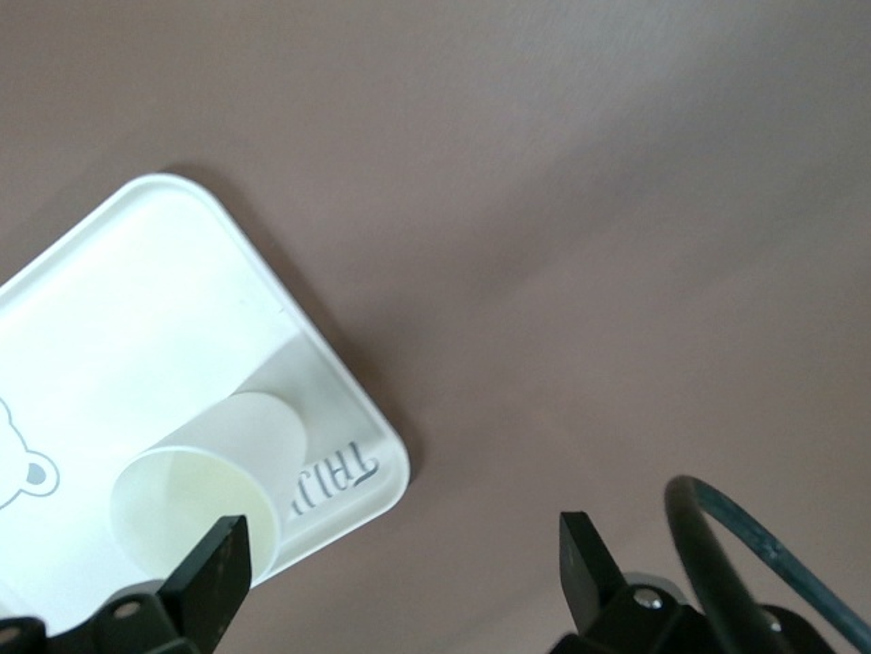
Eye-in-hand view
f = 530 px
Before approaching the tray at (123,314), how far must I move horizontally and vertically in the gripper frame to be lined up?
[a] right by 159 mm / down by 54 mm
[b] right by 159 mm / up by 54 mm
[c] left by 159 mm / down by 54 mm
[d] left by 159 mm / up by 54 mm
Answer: [d] left by 159 mm / up by 54 mm
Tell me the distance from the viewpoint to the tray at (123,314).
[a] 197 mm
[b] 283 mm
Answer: [b] 283 mm
